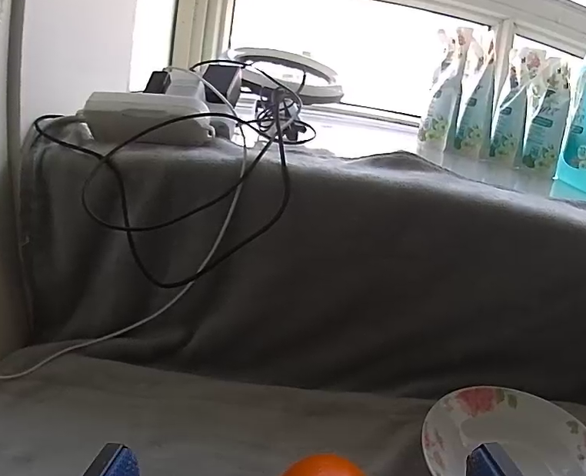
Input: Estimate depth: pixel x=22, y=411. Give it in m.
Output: 0.33 m.
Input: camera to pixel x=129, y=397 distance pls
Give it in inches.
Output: 15 in.
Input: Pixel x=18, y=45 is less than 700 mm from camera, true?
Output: Yes.
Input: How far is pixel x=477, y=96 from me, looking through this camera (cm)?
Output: 73 cm.
